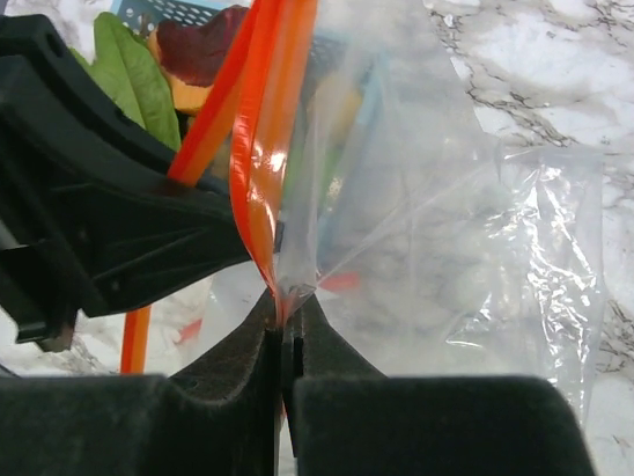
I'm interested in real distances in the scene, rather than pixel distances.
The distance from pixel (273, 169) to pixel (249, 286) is 37.9 cm.
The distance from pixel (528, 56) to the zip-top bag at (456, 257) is 19.2 cm.
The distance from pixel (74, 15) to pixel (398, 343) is 56.9 cm.
